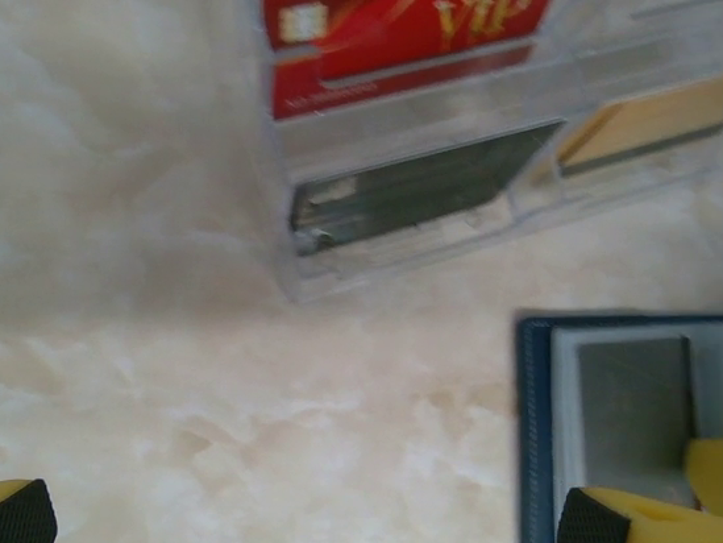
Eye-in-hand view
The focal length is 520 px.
Rotate this picture by 180°. Which side is the red card at pixel column 403, row 46 on relative to the gold card at pixel column 653, row 125, right or left?
right
Reading this image like a line of Arabic text, which would you reach first, the gold card at pixel column 653, row 125 or the dark card at pixel column 416, row 198?
the gold card
